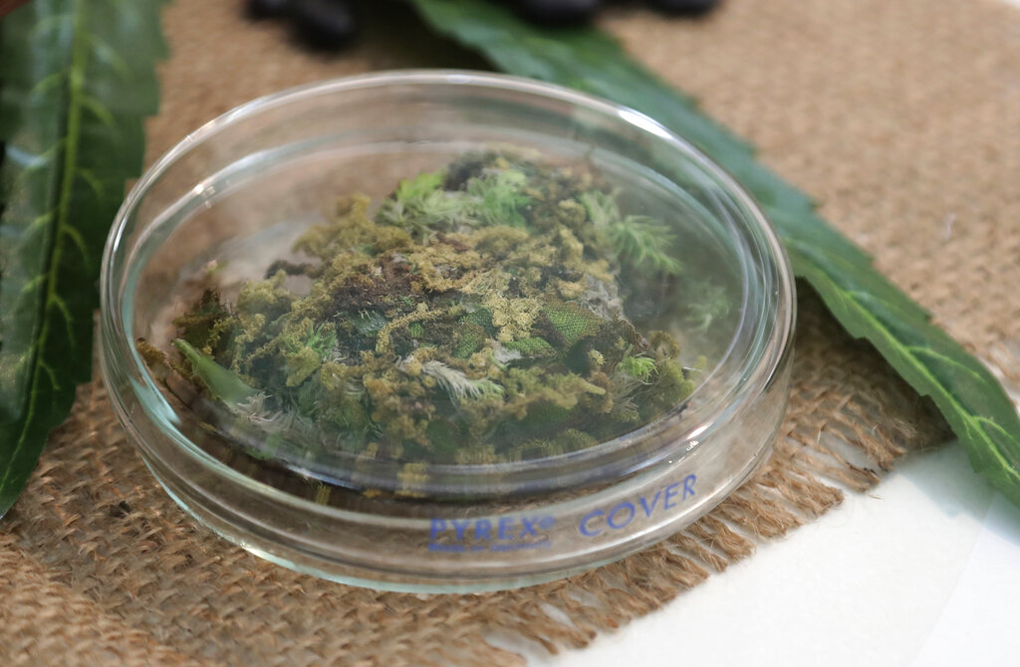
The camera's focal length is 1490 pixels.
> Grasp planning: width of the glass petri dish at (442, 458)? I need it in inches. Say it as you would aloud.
four inches
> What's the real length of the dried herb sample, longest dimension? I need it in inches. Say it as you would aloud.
three inches
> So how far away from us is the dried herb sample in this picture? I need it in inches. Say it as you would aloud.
eight inches
